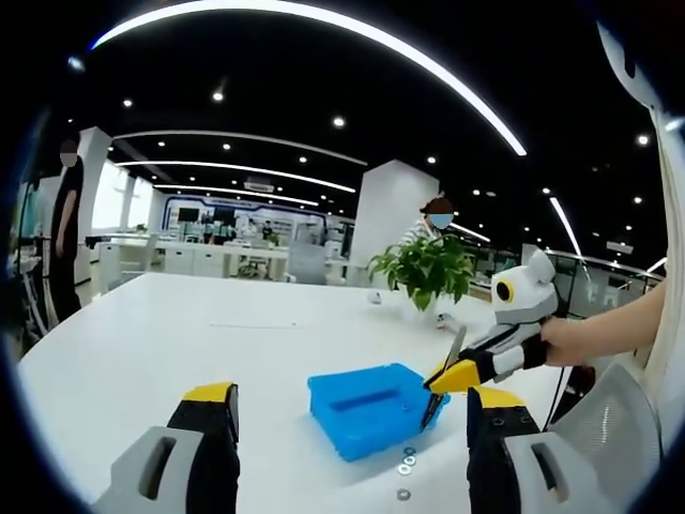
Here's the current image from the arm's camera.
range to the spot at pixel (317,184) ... 15 feet
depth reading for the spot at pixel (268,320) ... 2 feet
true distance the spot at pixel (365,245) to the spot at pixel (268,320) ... 9 feet
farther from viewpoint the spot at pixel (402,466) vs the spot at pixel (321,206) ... The spot at pixel (321,206)
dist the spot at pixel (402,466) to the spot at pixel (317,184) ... 17 feet
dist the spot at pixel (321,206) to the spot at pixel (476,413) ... 17 feet
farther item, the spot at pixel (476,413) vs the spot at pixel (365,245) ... The spot at pixel (365,245)
